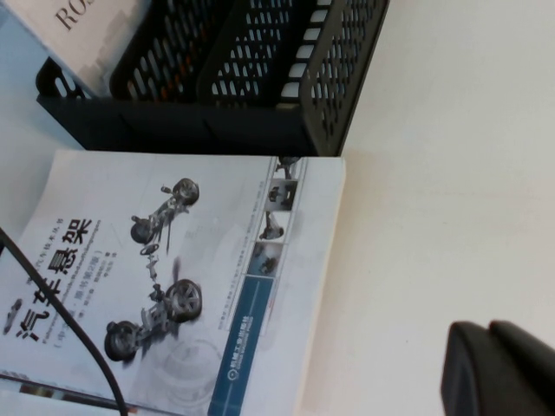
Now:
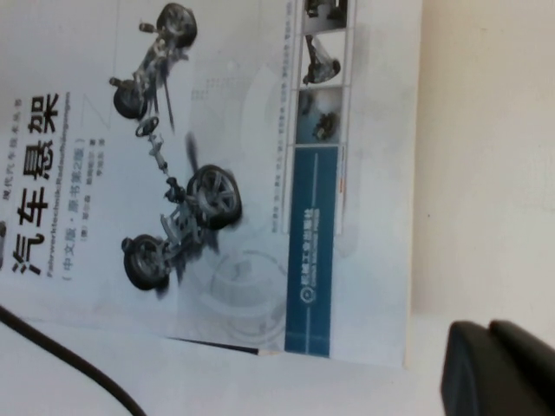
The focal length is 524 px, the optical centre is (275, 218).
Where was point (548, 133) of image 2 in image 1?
[484, 274]
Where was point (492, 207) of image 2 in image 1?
[445, 323]
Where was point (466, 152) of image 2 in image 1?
[426, 282]
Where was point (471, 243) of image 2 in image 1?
[429, 349]
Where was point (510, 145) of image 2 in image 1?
[457, 279]
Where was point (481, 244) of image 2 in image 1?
[437, 350]
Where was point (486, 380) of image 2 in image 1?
on the gripper
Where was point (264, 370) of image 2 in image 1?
out of view
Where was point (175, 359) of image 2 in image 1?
out of view
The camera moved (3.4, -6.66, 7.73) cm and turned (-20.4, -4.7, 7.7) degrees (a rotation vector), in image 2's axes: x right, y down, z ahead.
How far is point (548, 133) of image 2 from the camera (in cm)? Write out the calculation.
Same point in image 1: (484, 274)
Lens distortion: small
With the camera's turn undone = (484, 274) rotated by (20.4, 4.7, -7.7) degrees = (538, 49)
Parallax in y = 49 − 133 = -84 px
Pixels from centre = 49 − 218 = -169 px
Depth = (focal length × move down − pixels from centre × move ahead) / parallax = (524 × (-6.66) − (-169) × 7.73) / (-84) = (-3489.84 − (-1306.37)) / (-84) = -2183.47 / (-84) = 26.0 cm
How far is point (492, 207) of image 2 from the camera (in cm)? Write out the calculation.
Same point in image 1: (445, 323)
Lens distortion: small
With the camera's turn undone = (445, 323) rotated by (20.4, 4.7, -7.7) degrees = (495, 107)
Parallax in y = 107 − 207 = -100 px
Pixels from centre = 107 − 218 = -111 px
Depth = (focal length × move down − pixels from centre × move ahead) / parallax = (524 × (-6.66) − (-111) × 7.73) / (-100) = (-3489.84 − (-858.03)) / (-100) = -2631.81 / (-100) = 26.3 cm
